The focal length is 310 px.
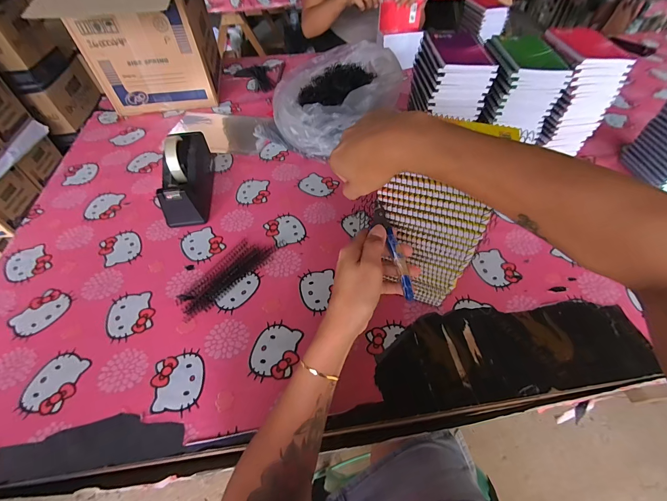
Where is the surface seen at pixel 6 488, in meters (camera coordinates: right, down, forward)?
(-0.392, 0.286, 0.394)

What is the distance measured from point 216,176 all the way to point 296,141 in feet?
0.684

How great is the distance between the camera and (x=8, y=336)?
1.695 feet

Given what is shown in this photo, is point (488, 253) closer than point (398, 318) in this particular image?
No

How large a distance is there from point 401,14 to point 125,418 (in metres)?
1.230

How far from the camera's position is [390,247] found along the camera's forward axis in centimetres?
37.7

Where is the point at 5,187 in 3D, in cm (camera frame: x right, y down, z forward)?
(-173.0, -33.6, 169.1)

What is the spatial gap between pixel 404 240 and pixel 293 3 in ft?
6.753

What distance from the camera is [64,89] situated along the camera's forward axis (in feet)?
6.887

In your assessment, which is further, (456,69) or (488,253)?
(488,253)

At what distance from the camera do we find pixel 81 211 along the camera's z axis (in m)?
0.688

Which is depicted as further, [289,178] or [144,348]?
[289,178]

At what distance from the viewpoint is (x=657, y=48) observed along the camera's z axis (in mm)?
1163

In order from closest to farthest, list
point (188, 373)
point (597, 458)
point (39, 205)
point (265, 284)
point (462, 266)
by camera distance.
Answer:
point (462, 266) → point (188, 373) → point (265, 284) → point (39, 205) → point (597, 458)

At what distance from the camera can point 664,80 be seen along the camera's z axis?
0.997 meters

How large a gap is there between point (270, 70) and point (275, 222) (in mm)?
740

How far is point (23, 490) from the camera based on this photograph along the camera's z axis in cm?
39.4

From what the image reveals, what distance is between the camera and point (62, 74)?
2085 mm

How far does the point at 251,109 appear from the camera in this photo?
927 mm

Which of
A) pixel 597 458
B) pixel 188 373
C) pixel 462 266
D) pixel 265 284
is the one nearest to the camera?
pixel 462 266

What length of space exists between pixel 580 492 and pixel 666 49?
1.706 metres

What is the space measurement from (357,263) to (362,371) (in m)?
0.217

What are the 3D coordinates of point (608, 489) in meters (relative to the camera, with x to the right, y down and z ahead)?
(1.002, 0.864, 1.133)
